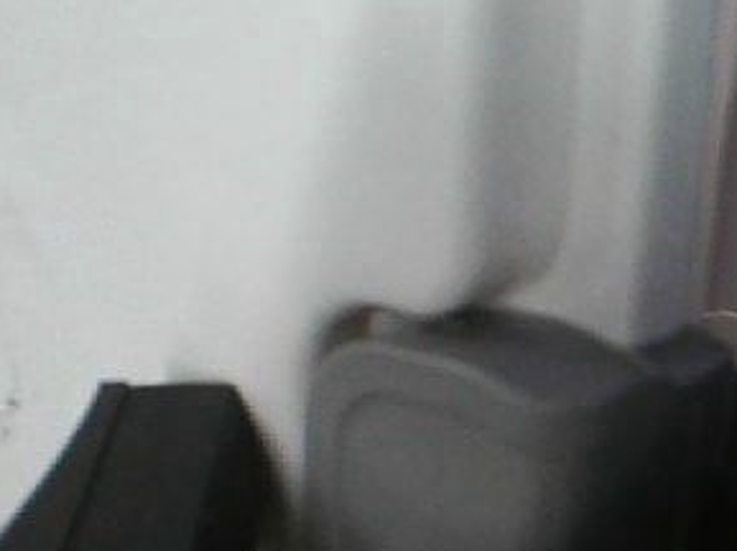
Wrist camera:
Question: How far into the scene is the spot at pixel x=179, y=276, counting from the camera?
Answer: The camera sees the spot at pixel x=179, y=276 at a depth of 12.1 cm.

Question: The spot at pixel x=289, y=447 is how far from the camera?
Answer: The depth at the spot at pixel x=289, y=447 is 11.2 cm.

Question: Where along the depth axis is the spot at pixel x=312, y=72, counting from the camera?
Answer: Relative to the camera, the spot at pixel x=312, y=72 sits at a depth of 9.7 cm.

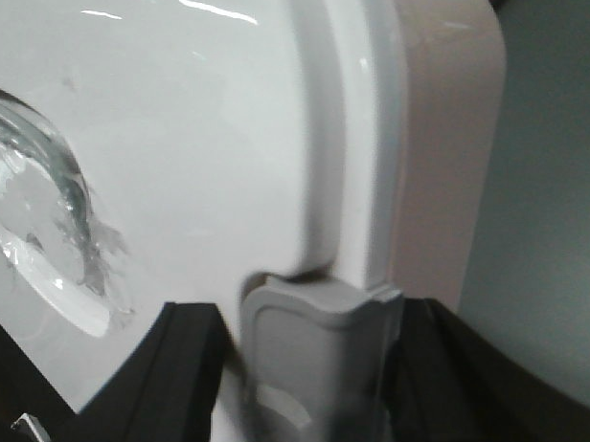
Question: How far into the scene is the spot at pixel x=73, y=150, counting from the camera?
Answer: The camera sees the spot at pixel x=73, y=150 at a depth of 13.3 cm.

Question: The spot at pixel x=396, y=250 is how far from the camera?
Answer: The depth at the spot at pixel x=396, y=250 is 9.7 cm.

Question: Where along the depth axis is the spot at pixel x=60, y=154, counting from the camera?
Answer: Relative to the camera, the spot at pixel x=60, y=154 sits at a depth of 13.6 cm.

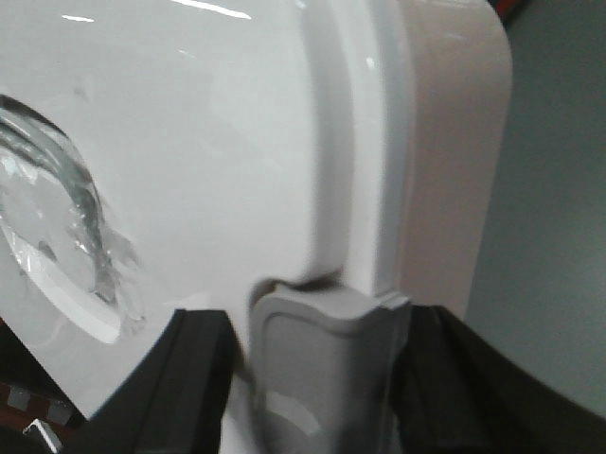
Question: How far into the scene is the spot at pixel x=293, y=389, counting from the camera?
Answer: The camera sees the spot at pixel x=293, y=389 at a depth of 10.2 cm.

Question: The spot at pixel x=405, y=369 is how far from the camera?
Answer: The depth at the spot at pixel x=405, y=369 is 9.3 cm.

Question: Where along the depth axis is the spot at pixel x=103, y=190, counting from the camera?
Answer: Relative to the camera, the spot at pixel x=103, y=190 sits at a depth of 14.5 cm.

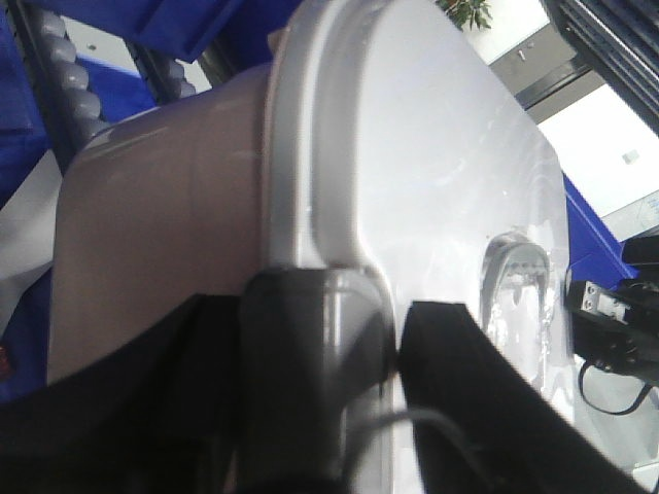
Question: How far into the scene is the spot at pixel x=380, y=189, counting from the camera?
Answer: The camera sees the spot at pixel x=380, y=189 at a depth of 12.0 cm.

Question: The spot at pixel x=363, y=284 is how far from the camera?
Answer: The depth at the spot at pixel x=363, y=284 is 10.8 cm.

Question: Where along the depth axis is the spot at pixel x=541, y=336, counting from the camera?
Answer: Relative to the camera, the spot at pixel x=541, y=336 sits at a depth of 21.2 cm.

